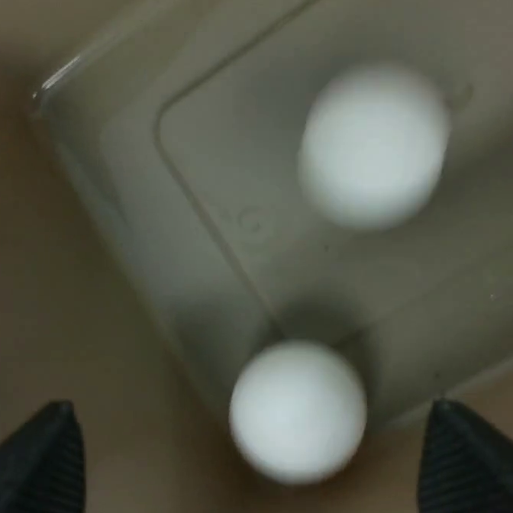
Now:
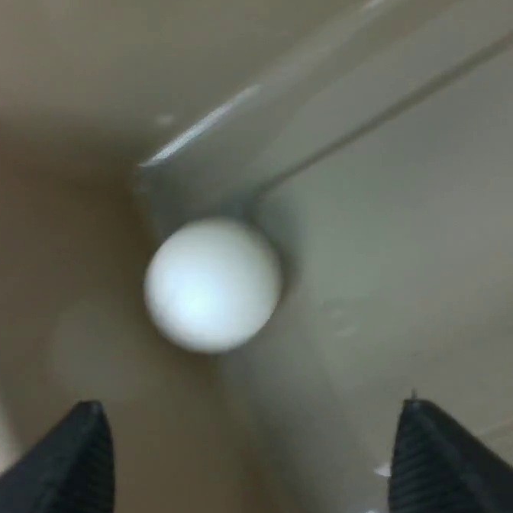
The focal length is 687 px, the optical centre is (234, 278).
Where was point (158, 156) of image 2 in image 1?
[49, 82]
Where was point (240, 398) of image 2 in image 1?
[168, 315]
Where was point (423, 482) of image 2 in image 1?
on the gripper
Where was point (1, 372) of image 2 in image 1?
out of view
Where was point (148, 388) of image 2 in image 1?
[80, 312]
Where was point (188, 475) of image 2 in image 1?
[132, 390]
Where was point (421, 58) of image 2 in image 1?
out of view
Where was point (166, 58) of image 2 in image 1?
out of view
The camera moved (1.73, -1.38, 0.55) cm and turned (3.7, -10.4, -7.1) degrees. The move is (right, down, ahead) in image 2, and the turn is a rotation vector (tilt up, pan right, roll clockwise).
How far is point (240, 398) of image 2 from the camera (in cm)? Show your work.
Same point in image 1: (168, 315)
Lens distortion: small
With the camera's turn undone = (168, 315) rotated by (-3.7, 10.4, 7.1) degrees = (286, 359)
Shift in x = 286 - 240 = 46 px
Pixels from centre = 286 - 234 = 52 px
Depth = (focal length · move right - pixels from centre · move ahead) / shift = (687 · 1.73 - 52 · 0.55) / 46 = (1188.51 - 28.6) / 46 = 1159.91 / 46 = 25.2 cm
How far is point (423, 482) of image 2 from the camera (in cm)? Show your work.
Same point in image 1: it moves with the camera, so can't triangulate
Depth ≈ 9.7 cm
